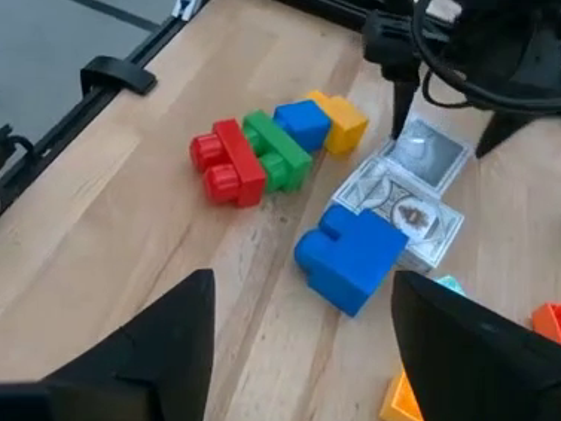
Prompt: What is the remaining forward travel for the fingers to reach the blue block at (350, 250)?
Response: 19.5 cm more.

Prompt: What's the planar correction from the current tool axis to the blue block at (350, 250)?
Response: Shift 4.9 cm to the right and 8.4 cm down.

